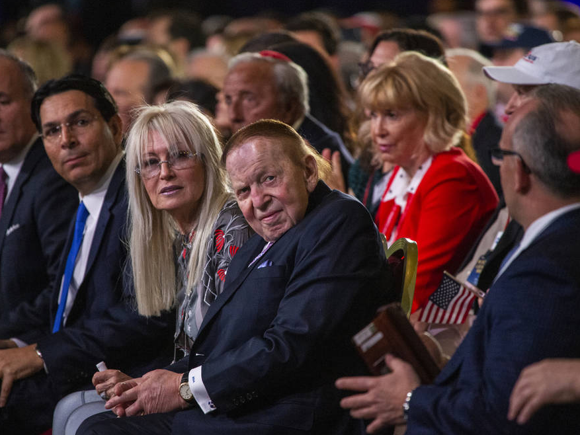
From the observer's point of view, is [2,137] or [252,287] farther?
[2,137]

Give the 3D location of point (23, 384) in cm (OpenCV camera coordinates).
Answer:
(-104, 65, 651)

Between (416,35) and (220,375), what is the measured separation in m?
4.39

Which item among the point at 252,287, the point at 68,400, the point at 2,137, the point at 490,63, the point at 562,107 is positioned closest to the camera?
the point at 562,107

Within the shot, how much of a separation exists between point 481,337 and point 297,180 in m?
1.27

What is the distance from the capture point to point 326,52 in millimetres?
12183

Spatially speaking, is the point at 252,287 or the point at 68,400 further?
the point at 68,400

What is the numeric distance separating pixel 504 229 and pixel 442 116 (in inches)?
45.9

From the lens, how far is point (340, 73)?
1318 cm

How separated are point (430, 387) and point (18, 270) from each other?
3571 millimetres

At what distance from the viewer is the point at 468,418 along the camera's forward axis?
3.74 meters

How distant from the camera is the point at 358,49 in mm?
14554

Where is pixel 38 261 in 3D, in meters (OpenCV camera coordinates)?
(-1.10, 0.19, 7.27)

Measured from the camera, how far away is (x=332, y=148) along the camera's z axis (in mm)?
8440

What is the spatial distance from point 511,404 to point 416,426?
1.61 ft

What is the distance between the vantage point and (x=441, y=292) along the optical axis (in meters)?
5.54

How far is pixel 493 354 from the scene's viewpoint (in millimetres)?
3718

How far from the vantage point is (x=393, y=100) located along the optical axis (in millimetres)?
6884

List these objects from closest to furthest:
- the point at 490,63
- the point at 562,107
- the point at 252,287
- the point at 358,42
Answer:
the point at 562,107 → the point at 252,287 → the point at 490,63 → the point at 358,42

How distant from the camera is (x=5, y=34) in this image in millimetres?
23021

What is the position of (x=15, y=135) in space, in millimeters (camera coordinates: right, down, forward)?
(-1285, -386, 7819)

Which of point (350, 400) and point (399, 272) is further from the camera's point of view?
point (399, 272)

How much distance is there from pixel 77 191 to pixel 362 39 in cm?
1002
